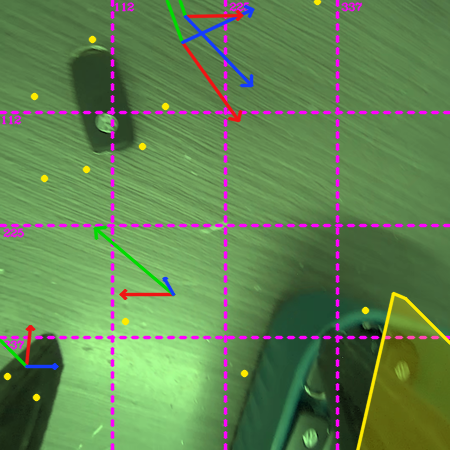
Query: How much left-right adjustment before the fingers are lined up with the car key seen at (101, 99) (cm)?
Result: 5.7cm to the left
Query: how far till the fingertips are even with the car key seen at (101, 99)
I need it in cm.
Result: 13.5cm
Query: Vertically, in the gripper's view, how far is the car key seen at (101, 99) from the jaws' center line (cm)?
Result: 5.4cm up
